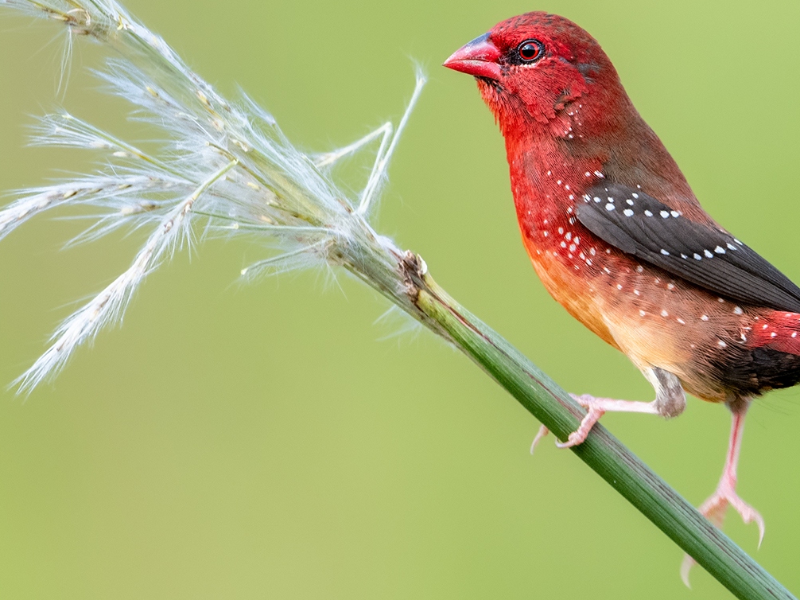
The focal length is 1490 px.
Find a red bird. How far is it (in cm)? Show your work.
Location: (654, 248)
Edge pixels: (471, 45), (781, 387)
Span in pixels = sqrt((781 - 471)^2 + (387 - 45)^2) = 462 px
Actual span ≈ 7.4 cm
Distance from the camera = focal length * actual span / span in pixels = 1490 * 7.4 / 462 = 23.9 cm
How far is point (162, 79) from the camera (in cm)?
18.9
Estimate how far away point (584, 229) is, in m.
0.24
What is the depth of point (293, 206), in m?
0.19
